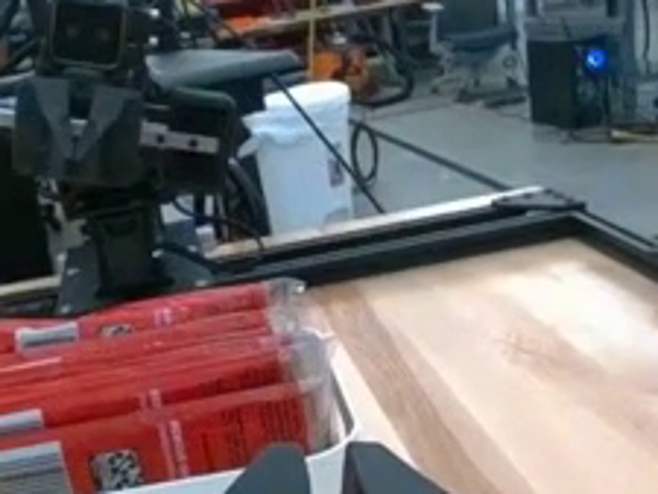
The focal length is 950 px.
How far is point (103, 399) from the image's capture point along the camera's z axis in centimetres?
33.6

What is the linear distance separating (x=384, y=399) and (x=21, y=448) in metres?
0.269

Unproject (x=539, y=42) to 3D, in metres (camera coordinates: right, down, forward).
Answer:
(1.042, -1.017, 5.030)

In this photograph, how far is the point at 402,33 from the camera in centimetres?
507.3

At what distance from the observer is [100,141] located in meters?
0.567

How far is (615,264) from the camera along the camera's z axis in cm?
72.4

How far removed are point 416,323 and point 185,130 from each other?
0.205 meters

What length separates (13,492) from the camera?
333mm

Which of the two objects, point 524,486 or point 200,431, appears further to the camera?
point 524,486

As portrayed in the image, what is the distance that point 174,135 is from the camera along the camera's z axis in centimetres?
61.4

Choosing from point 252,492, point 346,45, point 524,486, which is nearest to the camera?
point 252,492

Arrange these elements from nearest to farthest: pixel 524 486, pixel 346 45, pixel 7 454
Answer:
pixel 7 454 → pixel 524 486 → pixel 346 45

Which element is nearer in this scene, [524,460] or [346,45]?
[524,460]

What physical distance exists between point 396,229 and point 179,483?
534mm

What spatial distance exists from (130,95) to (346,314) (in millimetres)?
227

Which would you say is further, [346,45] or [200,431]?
[346,45]

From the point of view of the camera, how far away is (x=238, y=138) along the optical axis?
63.8 cm

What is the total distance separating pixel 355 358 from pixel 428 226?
0.829 feet

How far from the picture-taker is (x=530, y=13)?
200.07 inches

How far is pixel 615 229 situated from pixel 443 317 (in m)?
0.177

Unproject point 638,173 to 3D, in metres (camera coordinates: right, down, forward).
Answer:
(1.287, -0.295, 4.183)

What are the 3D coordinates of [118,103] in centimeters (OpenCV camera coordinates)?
(-12.8, -8.6, 57.4)

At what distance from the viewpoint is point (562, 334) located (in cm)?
61.6
